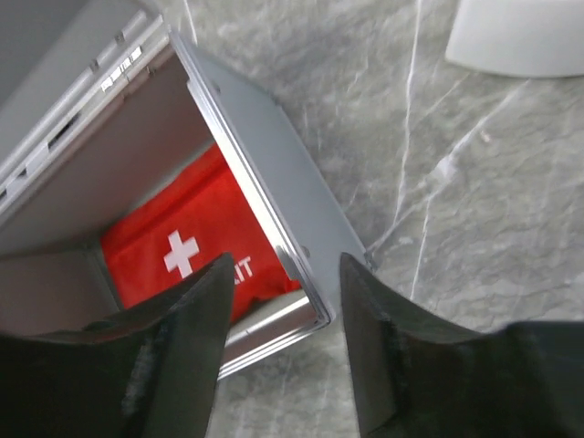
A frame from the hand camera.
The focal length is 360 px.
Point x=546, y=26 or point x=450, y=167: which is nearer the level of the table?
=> point x=450, y=167
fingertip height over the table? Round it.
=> 12 centimetres
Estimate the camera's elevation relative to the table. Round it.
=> 26 centimetres
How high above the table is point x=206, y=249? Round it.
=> 4 centimetres
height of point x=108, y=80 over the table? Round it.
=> 12 centimetres
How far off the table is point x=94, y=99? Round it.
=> 12 centimetres
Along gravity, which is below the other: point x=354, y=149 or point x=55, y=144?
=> point x=354, y=149
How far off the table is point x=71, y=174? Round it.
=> 10 centimetres
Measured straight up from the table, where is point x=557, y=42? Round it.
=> 4 centimetres
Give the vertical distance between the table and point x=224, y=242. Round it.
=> 4 centimetres
